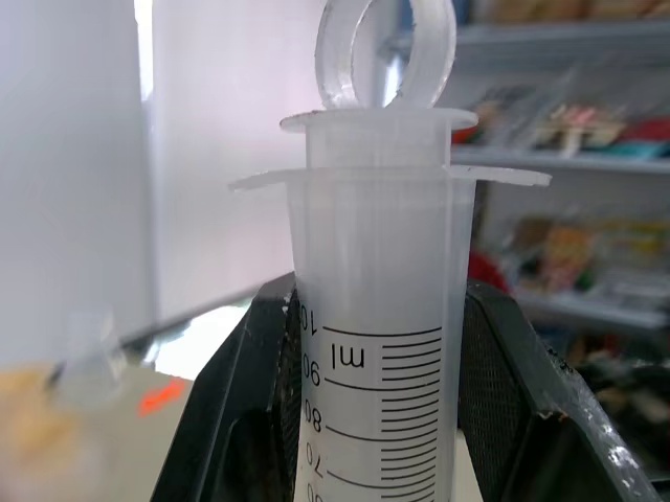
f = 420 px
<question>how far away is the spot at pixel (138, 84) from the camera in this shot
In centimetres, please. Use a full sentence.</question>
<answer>Seen from the camera, the spot at pixel (138, 84) lies at a depth of 85.0 centimetres.</answer>
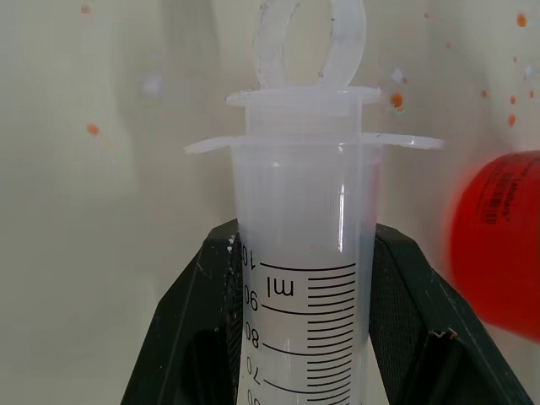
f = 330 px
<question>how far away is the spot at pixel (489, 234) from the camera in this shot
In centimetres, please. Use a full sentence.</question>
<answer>Seen from the camera, the spot at pixel (489, 234) lies at a depth of 13.6 centimetres.</answer>
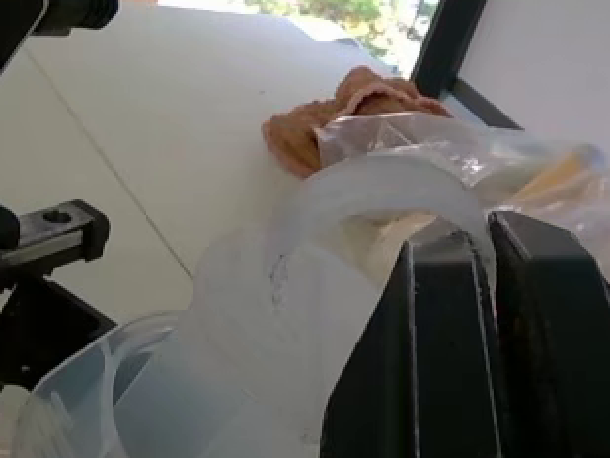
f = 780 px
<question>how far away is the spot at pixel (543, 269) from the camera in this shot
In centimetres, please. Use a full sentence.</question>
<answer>Seen from the camera, the spot at pixel (543, 269) lies at a depth of 7.5 centimetres.</answer>
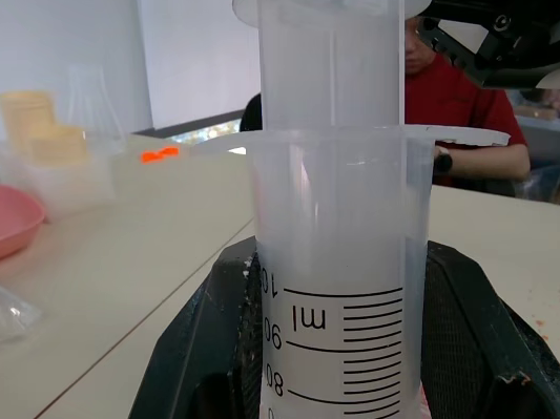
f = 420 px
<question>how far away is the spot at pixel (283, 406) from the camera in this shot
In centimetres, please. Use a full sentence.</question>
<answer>Seen from the camera, the spot at pixel (283, 406) lies at a depth of 8.4 centimetres.</answer>
